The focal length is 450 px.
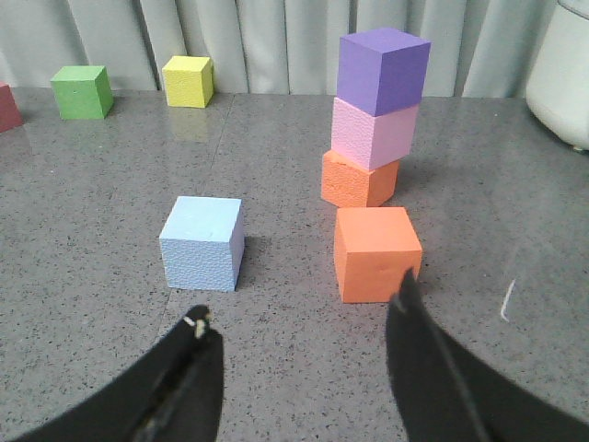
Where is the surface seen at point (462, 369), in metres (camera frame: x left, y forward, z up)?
(-0.030, 0.079, -0.028)

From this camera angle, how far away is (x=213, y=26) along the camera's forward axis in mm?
706

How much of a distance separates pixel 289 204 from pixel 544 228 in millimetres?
274

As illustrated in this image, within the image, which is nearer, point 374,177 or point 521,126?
point 374,177

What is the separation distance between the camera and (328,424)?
311mm

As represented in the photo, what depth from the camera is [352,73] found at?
1.410ft

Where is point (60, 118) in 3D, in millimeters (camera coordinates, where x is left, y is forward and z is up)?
(343, 678, 136)

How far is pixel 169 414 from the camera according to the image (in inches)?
3.08

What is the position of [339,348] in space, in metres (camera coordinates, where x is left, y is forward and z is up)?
(-0.038, 0.359, -0.109)

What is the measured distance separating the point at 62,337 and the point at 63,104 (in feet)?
1.38

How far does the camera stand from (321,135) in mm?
650

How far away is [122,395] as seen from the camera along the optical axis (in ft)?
0.24

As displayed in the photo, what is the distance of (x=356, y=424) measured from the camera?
31.1 cm

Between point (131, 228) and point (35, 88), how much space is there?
449 mm

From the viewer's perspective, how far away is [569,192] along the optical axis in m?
0.54

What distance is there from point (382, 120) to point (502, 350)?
224 mm

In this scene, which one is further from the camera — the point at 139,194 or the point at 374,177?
the point at 139,194

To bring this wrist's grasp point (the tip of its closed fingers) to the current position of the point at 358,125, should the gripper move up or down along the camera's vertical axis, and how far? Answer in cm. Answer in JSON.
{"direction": "up", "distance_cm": 11.6}

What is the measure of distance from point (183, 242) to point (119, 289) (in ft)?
0.28

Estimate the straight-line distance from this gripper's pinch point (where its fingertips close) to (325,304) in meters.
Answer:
0.28

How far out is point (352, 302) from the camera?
397mm

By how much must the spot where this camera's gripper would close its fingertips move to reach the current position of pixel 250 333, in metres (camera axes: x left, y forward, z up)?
(0.036, 0.254, -0.069)

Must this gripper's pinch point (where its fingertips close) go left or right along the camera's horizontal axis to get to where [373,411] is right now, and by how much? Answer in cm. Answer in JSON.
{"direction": "right", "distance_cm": 5.4}

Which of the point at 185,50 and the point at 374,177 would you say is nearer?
the point at 374,177

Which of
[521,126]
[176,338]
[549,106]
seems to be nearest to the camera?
[176,338]

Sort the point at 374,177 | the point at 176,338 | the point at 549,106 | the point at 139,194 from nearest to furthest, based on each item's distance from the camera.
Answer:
the point at 176,338
the point at 374,177
the point at 139,194
the point at 549,106

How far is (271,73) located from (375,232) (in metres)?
0.46
